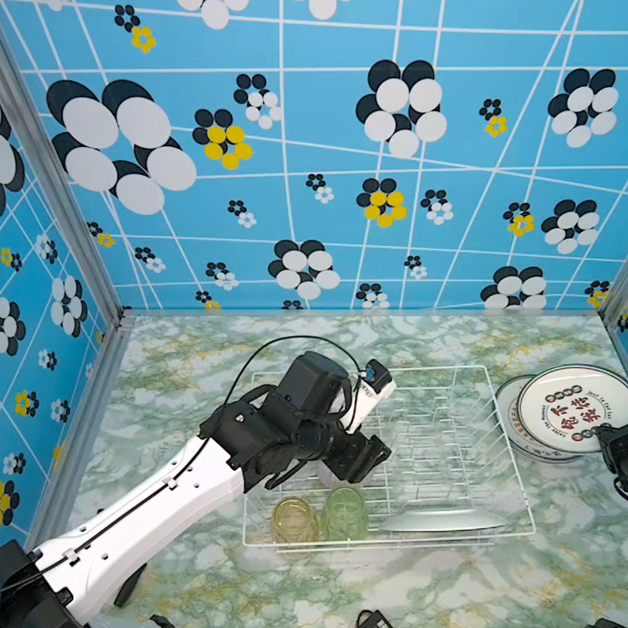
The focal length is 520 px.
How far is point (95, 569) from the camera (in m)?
0.421
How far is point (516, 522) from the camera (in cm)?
90.3
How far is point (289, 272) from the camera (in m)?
1.190
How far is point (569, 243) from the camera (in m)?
1.118
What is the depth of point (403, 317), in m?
1.224
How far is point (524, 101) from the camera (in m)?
0.896
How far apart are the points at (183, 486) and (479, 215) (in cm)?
85.6
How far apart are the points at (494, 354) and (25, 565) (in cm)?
96.9
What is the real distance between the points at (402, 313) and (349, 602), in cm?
66.6
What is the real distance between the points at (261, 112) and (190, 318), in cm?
50.8
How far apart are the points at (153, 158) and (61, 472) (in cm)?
63.4
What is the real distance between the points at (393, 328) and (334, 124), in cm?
46.3
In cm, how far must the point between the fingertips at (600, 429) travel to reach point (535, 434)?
10.7
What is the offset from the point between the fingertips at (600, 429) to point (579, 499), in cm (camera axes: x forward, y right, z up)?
5.7, -0.8, -13.5
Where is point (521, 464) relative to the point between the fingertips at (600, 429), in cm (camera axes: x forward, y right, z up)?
9.2, -10.1, -7.8
